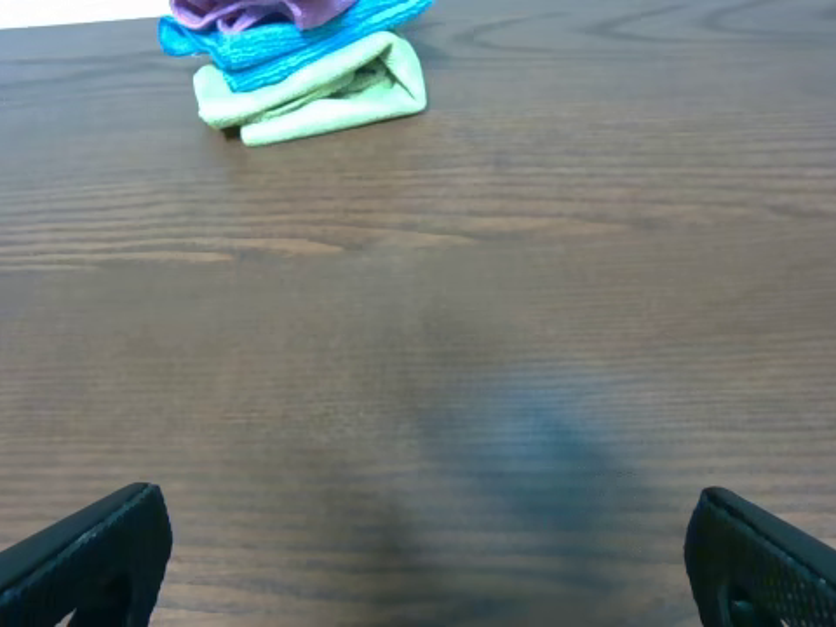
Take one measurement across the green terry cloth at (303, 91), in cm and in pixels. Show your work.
True size: about 15.1 cm
Endpoints: (199, 112), (421, 69)
Size in pixels = sqrt((421 - 199)^2 + (112 - 69)^2) = 226 px
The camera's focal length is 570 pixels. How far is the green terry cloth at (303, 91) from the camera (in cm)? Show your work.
Depth = focal length * true size / size in pixels = 570 * 15.1 / 226 = 38.1 cm
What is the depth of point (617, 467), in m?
0.225
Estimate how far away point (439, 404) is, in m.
0.249
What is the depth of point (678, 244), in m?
0.303
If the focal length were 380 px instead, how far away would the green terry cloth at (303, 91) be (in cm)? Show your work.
Depth = focal length * true size / size in pixels = 380 * 15.1 / 226 = 25.4 cm
